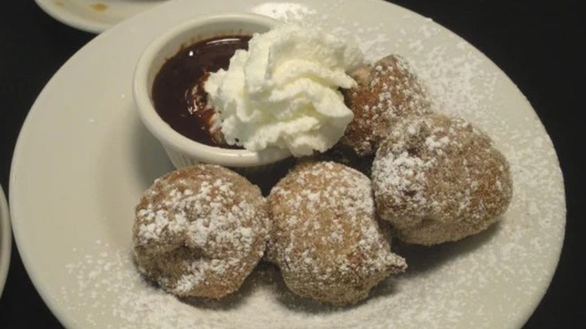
| estimated depth of the whipped cream swirl | 423 mm. |
| viewer distance to the white ramekin | 452 mm. |
| nearest to cam (the point at [436, 189]|the point at [578, 204]) | The point at [436, 189]. |
| true distance the fried dough ball located at [328, 233] to the white ramekin located at [154, 64] | 114 mm. |
| the fried dough ball located at [328, 233] z-depth | 397 mm. |
